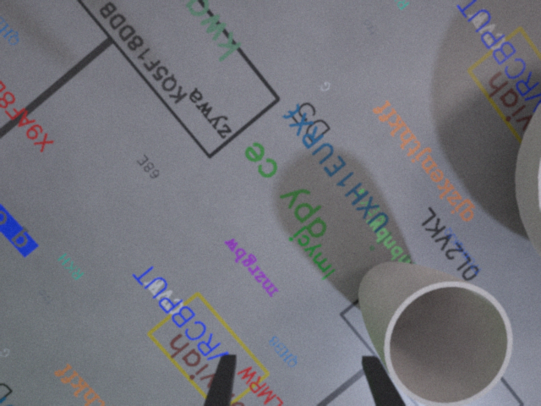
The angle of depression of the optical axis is 85 deg.
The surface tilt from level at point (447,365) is 85 deg.
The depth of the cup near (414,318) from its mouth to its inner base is 0.08 m.
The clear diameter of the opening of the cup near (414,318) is 0.07 m.
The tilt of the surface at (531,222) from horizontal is 77 deg.
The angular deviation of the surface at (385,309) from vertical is 2 deg.
